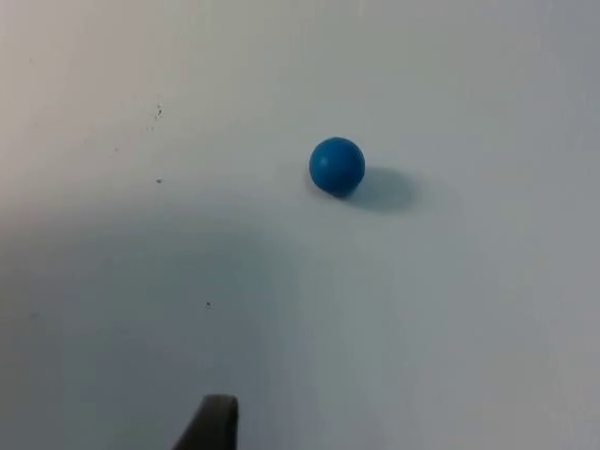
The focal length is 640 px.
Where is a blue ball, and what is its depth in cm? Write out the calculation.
Location: (338, 159)
Edges: (312, 153), (362, 178)
Span in the image = √((362 − 312)² + (178 − 153)²) = 56 px
Physical span ≈ 4.1 cm
Depth = focal length × physical span / span in the image = 640 × 4.1 / 56 = 46.9 cm
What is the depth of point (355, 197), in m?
0.48
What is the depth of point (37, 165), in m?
0.50
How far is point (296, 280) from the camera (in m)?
0.45
